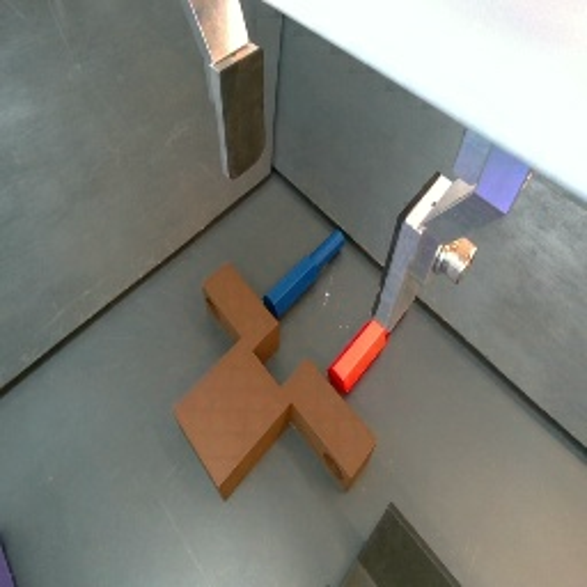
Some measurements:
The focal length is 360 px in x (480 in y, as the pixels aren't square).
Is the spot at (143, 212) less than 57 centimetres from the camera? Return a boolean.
true
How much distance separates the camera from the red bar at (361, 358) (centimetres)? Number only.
30.5
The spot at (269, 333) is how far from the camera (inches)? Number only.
12.0
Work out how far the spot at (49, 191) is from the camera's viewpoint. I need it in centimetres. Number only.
31.4
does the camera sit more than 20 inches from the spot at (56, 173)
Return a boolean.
false
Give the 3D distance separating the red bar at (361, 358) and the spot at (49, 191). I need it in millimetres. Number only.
294
